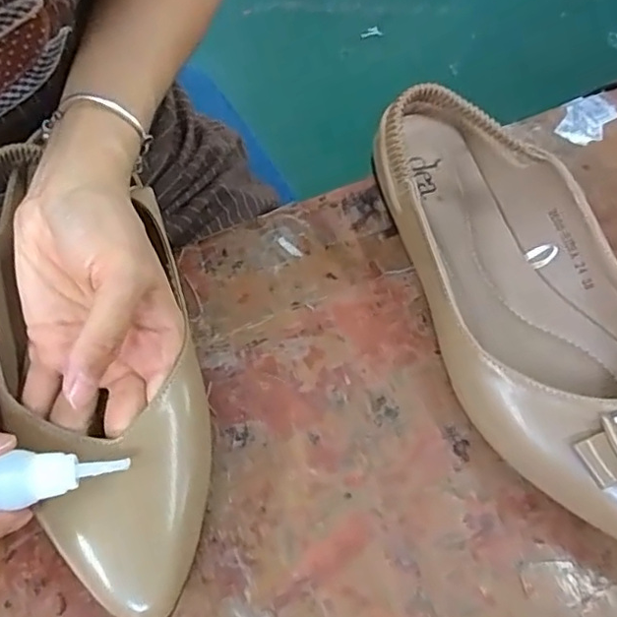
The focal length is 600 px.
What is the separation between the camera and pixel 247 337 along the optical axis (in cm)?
30.6

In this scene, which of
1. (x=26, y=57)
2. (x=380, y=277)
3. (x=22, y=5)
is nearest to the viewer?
(x=22, y=5)

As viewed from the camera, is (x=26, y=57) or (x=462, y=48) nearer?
(x=26, y=57)

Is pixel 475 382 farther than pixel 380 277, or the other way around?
pixel 380 277

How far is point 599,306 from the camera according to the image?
0.304m

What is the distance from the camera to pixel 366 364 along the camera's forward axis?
30.2 cm

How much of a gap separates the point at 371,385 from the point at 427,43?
58.28 inches

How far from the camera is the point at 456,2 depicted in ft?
5.402

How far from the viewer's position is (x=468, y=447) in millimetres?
285

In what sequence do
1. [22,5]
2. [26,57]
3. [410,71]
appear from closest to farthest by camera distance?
[22,5]
[26,57]
[410,71]

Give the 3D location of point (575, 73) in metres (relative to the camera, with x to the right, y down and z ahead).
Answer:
(0.624, -0.562, 1.515)

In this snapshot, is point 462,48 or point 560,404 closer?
point 560,404

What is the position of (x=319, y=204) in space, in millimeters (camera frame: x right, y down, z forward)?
(4, -60, 346)

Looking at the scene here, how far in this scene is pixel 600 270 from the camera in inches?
11.85

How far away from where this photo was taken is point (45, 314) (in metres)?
0.259

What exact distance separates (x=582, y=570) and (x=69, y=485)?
212 millimetres

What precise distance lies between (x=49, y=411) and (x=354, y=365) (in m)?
0.144

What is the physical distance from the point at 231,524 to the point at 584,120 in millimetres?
312

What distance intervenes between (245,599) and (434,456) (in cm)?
10.5

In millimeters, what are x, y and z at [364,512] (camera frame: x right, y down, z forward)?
(23, 89, 269)

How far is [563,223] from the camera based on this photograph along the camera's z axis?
31.2 centimetres

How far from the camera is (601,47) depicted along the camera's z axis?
58.68 inches

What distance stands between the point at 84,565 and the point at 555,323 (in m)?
0.240
